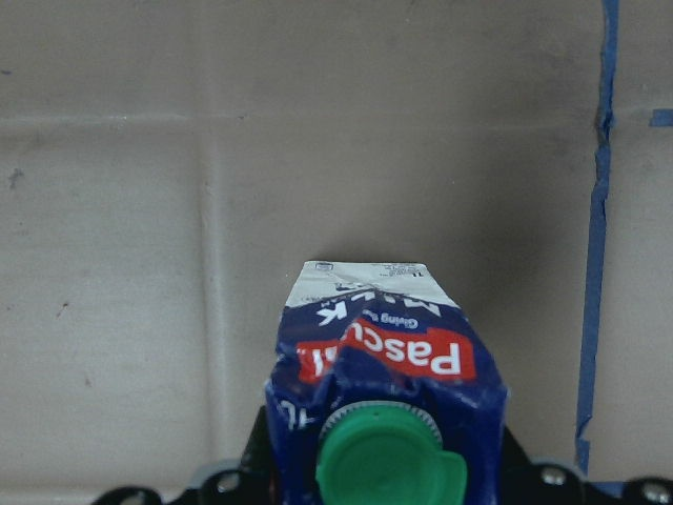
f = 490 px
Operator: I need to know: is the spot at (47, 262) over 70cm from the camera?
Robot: no
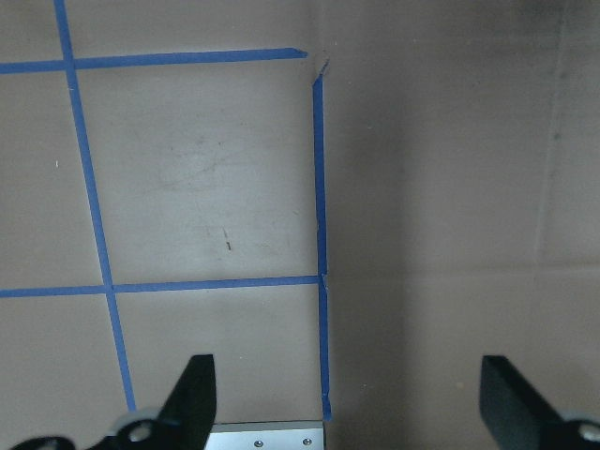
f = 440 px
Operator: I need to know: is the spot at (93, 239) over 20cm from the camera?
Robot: yes
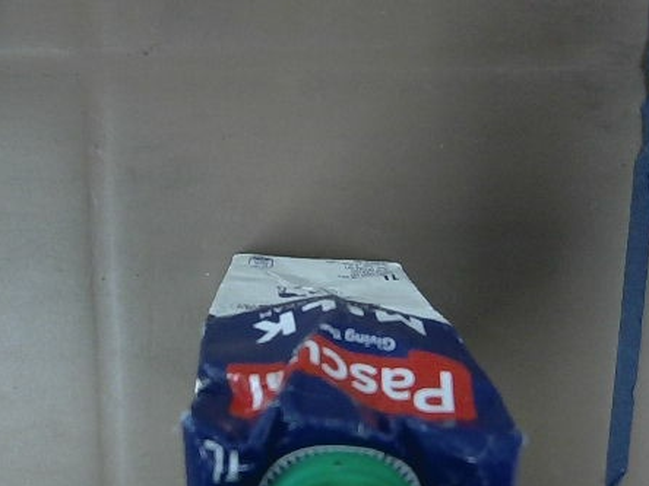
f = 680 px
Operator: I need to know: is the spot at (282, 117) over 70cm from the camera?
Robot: no
